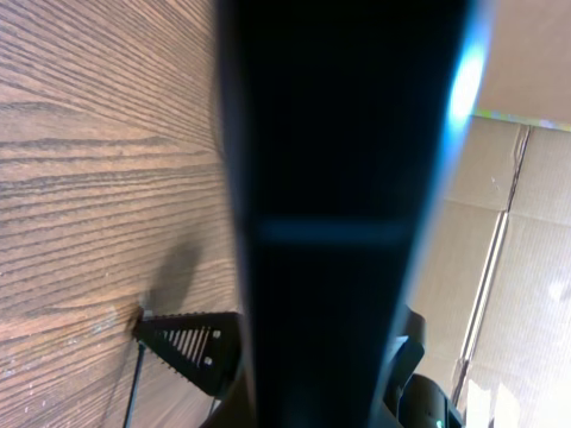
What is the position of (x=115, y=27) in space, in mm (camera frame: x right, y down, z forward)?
(-104, -115, 238)

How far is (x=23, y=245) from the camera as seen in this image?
212 millimetres

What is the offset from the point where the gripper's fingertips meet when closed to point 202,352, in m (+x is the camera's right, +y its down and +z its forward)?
(-0.070, 0.082, 0.228)

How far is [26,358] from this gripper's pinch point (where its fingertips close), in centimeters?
21.2

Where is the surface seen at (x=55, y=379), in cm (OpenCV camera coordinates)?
(-15.2, 11.0, 25.5)

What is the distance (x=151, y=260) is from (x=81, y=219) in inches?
3.69

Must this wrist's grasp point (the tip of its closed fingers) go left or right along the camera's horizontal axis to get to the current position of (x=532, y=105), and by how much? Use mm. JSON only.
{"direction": "right", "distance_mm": 485}

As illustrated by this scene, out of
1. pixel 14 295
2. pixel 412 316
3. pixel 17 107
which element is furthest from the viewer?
pixel 412 316

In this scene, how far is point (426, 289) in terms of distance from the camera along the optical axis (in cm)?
97.8

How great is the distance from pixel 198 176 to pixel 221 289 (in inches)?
7.06

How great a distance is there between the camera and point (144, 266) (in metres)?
0.322

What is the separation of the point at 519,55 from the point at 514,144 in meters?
0.421

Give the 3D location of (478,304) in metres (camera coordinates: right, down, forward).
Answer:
(0.481, 0.227, 0.949)

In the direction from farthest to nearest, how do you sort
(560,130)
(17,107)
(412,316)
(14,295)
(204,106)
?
1. (560,130)
2. (204,106)
3. (412,316)
4. (14,295)
5. (17,107)

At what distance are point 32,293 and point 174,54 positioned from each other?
0.635 feet

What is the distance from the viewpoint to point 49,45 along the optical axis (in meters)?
0.200

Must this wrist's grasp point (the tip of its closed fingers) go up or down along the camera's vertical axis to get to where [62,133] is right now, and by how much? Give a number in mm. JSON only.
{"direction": "up", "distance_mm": 79}

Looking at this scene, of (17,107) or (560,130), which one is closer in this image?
(17,107)

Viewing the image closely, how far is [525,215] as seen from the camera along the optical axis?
0.917 m

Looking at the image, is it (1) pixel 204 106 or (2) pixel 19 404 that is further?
(1) pixel 204 106

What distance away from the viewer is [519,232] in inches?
36.28

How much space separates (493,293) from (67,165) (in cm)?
98.4

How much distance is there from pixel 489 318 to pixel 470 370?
143 mm

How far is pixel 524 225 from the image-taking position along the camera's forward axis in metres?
0.918

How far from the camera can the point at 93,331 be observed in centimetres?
28.1

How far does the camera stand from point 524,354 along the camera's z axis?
927 mm

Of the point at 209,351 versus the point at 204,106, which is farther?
the point at 204,106
